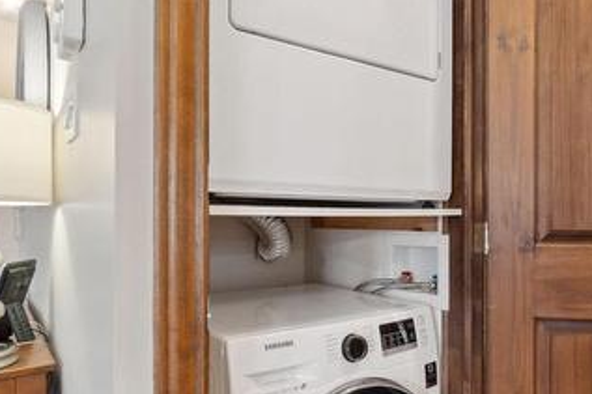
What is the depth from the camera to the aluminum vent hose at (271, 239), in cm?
159.2
